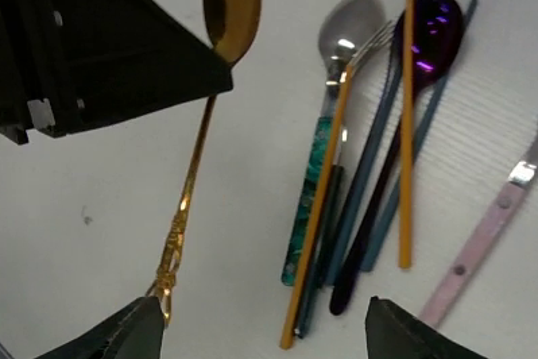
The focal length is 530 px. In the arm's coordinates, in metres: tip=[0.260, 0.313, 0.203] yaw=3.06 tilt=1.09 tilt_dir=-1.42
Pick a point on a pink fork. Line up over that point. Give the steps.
Pink fork: pixel (522, 184)
Spot straight below the gripper: (394, 323)
Gap right in the picture: about 0.078 m
Gap up in the picture: about 0.078 m
Picture right, in the arm's axes = (cos(yaw), sin(yaw)) = (cos(3.06), sin(3.06)) = (-0.997, 0.082)
Picture up, in the arm's axes = (-sin(yaw), cos(yaw)) = (-0.082, -0.997)
Move = gap right * picture right + gap up * picture up = 0.078 * (-0.997, 0.082) + 0.078 * (-0.082, -0.997) = (-0.084, -0.071) m
Target = tip + move = (0.260, 0.313) + (-0.084, -0.071) = (0.176, 0.242) m
Distance to move = sqrt((-0.084)^2 + (-0.071)^2) = 0.110 m
Lined up before moving (within 0.02 m)? 0.110 >= 0.02, so no
